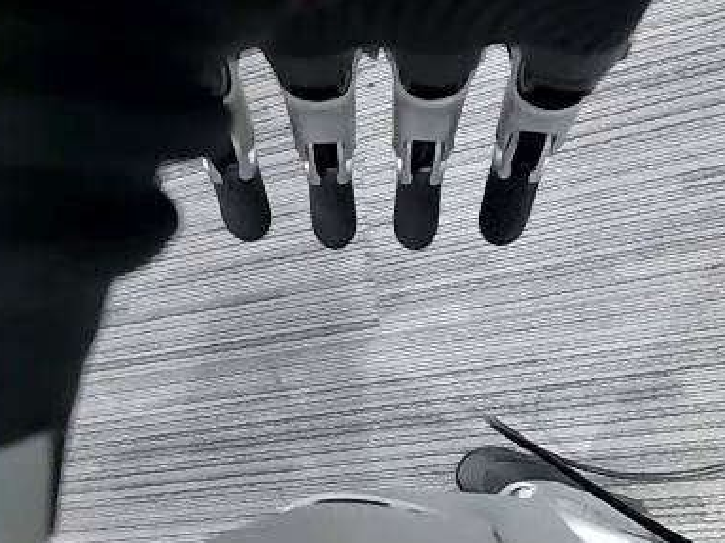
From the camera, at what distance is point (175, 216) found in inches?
2.87

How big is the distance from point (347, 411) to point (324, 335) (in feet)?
0.28

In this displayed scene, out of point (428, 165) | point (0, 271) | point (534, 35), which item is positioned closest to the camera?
point (0, 271)

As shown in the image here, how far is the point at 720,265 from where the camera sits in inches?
21.91

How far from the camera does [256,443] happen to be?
2.075 ft

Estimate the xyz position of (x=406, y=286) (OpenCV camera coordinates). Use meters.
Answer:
(0.045, 0.017, 0.622)

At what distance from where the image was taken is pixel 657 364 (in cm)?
55.1

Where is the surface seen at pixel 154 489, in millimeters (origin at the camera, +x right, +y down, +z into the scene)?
(-238, 248, 658)

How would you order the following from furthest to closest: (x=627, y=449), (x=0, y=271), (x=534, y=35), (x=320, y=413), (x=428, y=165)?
(x=320, y=413)
(x=627, y=449)
(x=428, y=165)
(x=534, y=35)
(x=0, y=271)

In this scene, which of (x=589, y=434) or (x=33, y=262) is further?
(x=589, y=434)

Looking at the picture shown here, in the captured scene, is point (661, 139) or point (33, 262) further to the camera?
point (661, 139)

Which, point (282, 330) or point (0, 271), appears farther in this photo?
point (282, 330)

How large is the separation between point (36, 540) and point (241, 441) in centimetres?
59.2

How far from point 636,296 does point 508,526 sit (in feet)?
1.14

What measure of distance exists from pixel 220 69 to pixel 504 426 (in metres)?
0.55

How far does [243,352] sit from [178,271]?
126 mm

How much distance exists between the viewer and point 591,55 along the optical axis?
10.7cm

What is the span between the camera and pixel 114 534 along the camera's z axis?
663 mm

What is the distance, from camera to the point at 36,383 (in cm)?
6.6

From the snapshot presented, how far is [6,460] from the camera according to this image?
6.6 cm

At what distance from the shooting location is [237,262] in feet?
2.23

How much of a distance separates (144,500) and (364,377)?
0.974ft

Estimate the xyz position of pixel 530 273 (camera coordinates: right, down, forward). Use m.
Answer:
(0.167, 0.003, 0.594)
